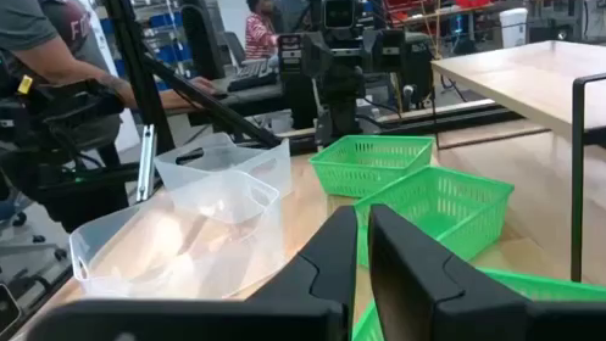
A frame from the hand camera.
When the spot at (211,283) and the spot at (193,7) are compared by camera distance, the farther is the spot at (193,7).
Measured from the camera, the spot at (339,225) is 89 mm away.
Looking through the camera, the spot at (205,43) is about 1521 mm away.
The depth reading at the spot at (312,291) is 61 mm.
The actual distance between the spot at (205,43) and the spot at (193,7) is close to 133 mm.
